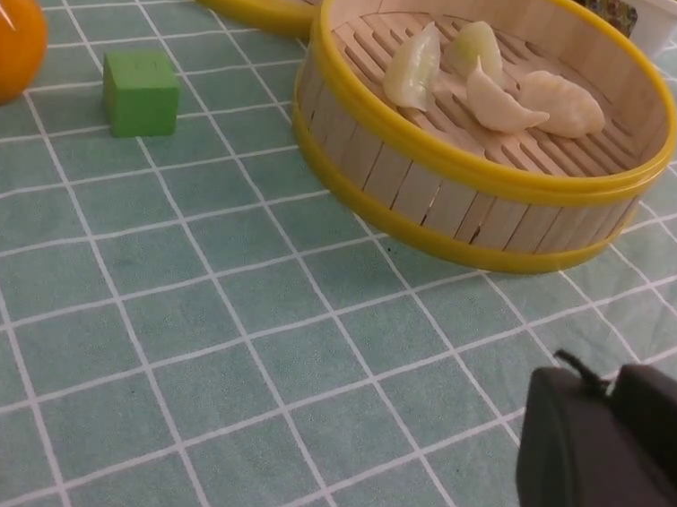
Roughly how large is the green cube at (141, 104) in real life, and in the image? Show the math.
True size ≈ 5.0 cm
Edge pixels: (141, 50), (141, 135)
Size in pixels = 135 - 50 = 85 px
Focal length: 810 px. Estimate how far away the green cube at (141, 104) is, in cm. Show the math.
Distance from the camera = focal length · true size / size in pixels = 810 · 5.0 / 85 = 47.6 cm
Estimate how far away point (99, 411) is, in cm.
34.5
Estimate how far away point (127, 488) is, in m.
0.324
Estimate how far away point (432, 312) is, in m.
0.435
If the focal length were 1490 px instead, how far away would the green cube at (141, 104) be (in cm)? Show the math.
Distance from the camera = focal length · true size / size in pixels = 1490 · 5.0 / 85 = 87.6 cm
